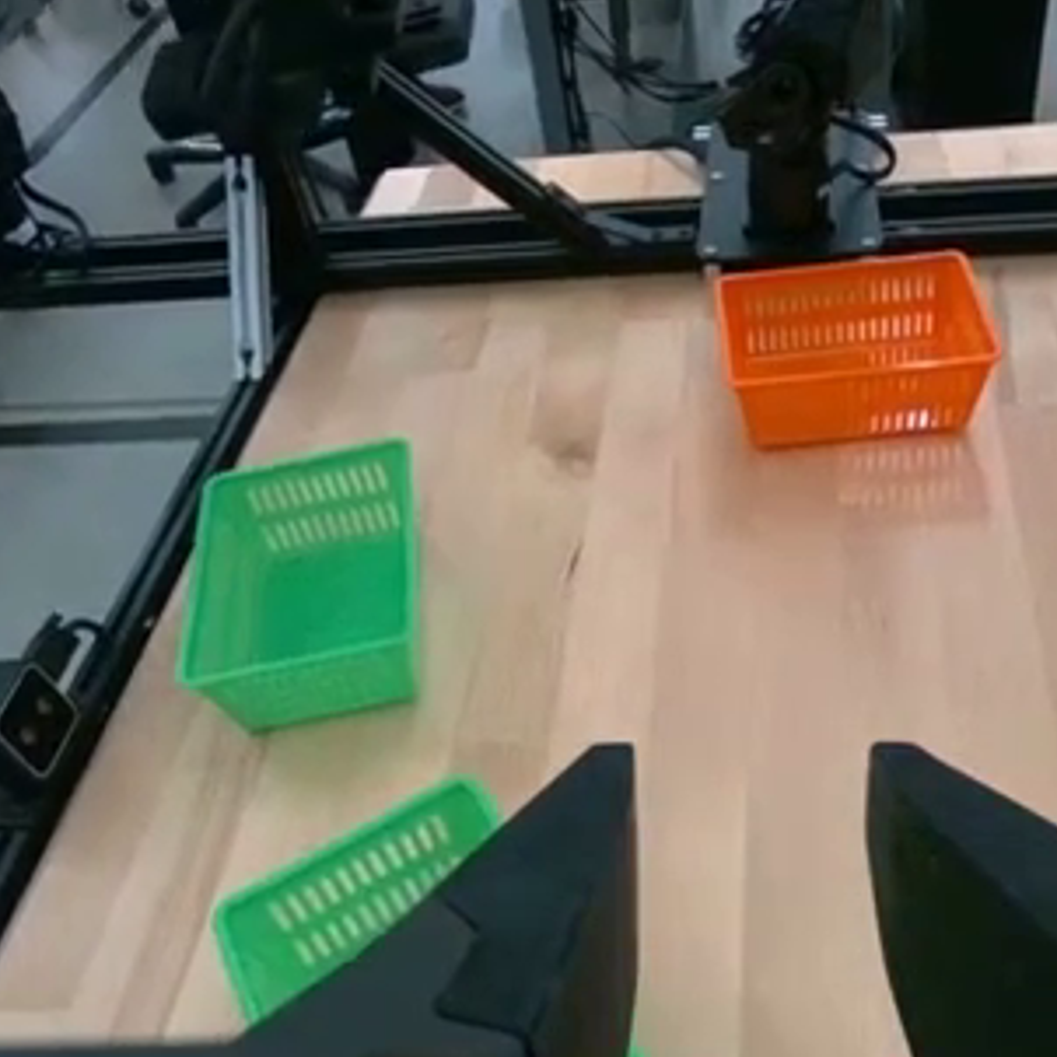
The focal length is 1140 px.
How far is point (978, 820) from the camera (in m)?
0.089
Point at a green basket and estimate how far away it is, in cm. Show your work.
Location: (341, 505)
Edges: (192, 593), (416, 581)
Span in pixels = √((416 − 192)² + (593 − 581)²) = 224 px
True span ≈ 11.7 cm
Depth = focal length × true span ÷ span in pixels = 1140 × 11.7 ÷ 224 = 59.5 cm
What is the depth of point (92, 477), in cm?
199.7
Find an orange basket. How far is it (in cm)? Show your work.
Location: (817, 313)
Edges: (725, 363), (997, 336)
Span in pixels = √((997 − 725)² + (363 − 336)²) = 273 px
True span ≈ 16.6 cm
Depth = focal length × true span ÷ span in pixels = 1140 × 16.6 ÷ 273 = 69.3 cm
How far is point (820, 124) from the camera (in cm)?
72.0
